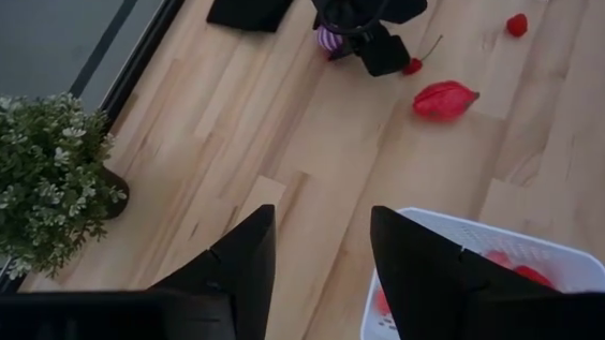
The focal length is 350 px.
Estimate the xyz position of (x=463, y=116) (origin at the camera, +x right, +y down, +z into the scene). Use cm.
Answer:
(20.9, -7.0, 45.4)

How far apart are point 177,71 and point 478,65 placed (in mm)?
438

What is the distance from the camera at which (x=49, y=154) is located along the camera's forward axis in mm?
343

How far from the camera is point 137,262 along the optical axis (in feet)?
1.51

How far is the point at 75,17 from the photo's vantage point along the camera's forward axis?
1735 millimetres

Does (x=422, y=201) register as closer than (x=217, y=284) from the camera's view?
No

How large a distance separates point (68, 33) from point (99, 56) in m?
0.26

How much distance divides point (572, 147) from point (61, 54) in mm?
2057

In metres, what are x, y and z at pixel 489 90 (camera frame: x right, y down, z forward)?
(0.245, -0.104, 0.459)

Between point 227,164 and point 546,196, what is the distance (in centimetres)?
39.8

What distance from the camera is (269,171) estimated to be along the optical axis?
46.9cm

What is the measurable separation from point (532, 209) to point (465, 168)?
0.283ft

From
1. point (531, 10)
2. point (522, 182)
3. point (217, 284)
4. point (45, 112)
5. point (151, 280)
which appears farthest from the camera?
point (531, 10)

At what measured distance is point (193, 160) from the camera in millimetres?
489

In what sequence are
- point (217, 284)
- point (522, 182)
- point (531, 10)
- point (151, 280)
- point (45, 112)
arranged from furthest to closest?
point (531, 10), point (151, 280), point (522, 182), point (45, 112), point (217, 284)

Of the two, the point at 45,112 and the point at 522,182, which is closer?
the point at 45,112

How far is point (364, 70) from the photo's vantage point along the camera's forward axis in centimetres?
49.1

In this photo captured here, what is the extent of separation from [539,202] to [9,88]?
2.19 metres

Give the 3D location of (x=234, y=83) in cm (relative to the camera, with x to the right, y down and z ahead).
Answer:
(-10.2, -13.0, 51.5)

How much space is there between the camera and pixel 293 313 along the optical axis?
41.6cm

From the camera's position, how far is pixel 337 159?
0.46 metres

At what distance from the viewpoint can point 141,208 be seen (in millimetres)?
480

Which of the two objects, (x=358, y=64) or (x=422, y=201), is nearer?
(x=422, y=201)
